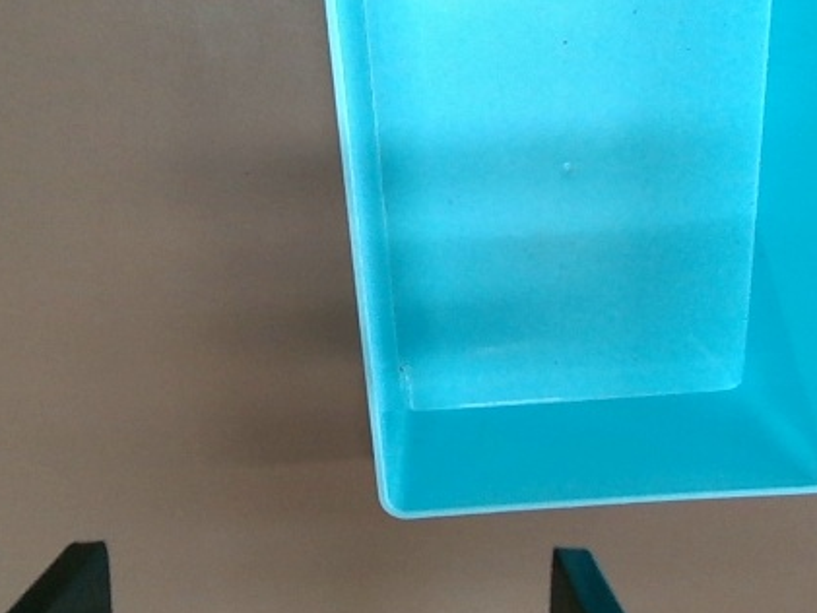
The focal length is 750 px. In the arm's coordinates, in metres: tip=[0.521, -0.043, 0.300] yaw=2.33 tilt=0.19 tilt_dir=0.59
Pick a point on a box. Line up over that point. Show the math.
Box: at (616, 478)
Going straight down, the gripper lands at: (376, 270)
Error right in the image ~ 0.128 m
Error up in the image ~ -0.111 m
Image right, in the arm's axes = (cos(yaw), sin(yaw)) = (cos(2.33), sin(2.33)) = (-0.688, 0.725)
Image up, in the arm's axes = (-sin(yaw), cos(yaw)) = (-0.725, -0.688)
Move = error right * image right + error up * image up = 0.128 * (-0.688, 0.725) + (-0.111) * (-0.725, -0.688) = (-0.008, 0.169) m
Target = tip + move = (0.521, -0.043) + (-0.008, 0.169) = (0.513, 0.126) m
Distance to move = sqrt((-0.008)**2 + 0.169**2) = 0.169 m
Lined up to begin with (within 0.02 m)? 0.169 >= 0.02, so no
